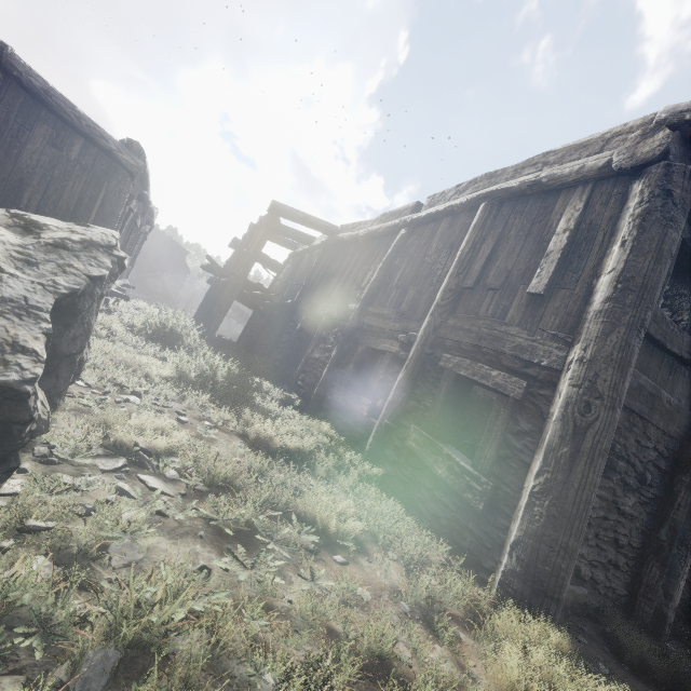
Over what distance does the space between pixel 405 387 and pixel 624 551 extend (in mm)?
3224

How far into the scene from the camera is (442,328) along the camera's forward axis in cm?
534

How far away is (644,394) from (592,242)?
1.82m

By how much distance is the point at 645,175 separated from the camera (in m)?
3.69

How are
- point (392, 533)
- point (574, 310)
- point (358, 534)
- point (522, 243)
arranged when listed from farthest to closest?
point (522, 243) → point (574, 310) → point (392, 533) → point (358, 534)

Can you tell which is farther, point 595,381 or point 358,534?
point 595,381

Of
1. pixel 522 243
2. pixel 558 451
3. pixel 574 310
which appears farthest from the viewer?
pixel 522 243

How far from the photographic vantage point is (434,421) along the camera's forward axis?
15.1ft

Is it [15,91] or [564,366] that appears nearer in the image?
[564,366]

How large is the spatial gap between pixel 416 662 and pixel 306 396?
6.28 metres

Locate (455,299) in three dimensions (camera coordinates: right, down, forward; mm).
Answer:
(1723, -722, 5434)

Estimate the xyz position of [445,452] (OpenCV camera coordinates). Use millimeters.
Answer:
(1208, 1300, 4180)

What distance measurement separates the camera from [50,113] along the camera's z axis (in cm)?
599

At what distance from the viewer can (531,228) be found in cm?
485

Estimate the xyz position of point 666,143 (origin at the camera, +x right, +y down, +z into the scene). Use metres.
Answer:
(3.35, -2.11, 3.61)

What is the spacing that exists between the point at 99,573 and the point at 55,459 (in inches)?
38.0

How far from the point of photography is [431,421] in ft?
15.2

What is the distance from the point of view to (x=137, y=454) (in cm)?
261

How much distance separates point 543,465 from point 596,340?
1.30 metres

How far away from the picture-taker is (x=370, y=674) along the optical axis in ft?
5.64

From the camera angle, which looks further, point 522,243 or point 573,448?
point 522,243

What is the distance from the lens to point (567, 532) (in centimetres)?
294

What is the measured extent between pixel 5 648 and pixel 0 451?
72 cm
